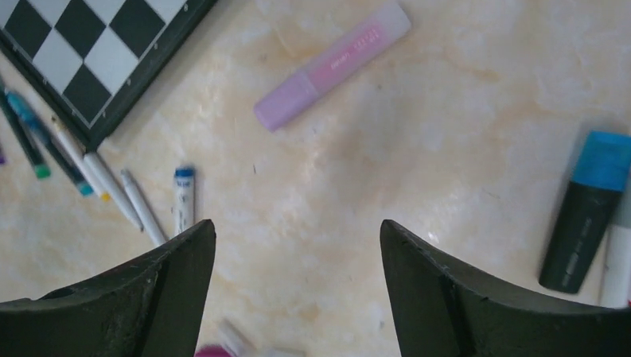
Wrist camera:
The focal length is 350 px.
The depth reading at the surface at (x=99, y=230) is 313 mm.
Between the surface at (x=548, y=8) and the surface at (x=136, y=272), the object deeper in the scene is the surface at (x=548, y=8).
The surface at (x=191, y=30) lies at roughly 246 mm from the camera.
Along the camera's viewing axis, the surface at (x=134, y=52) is 248 mm out.
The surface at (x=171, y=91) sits 270 mm from the camera.
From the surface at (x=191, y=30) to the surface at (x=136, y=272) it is 212 mm.
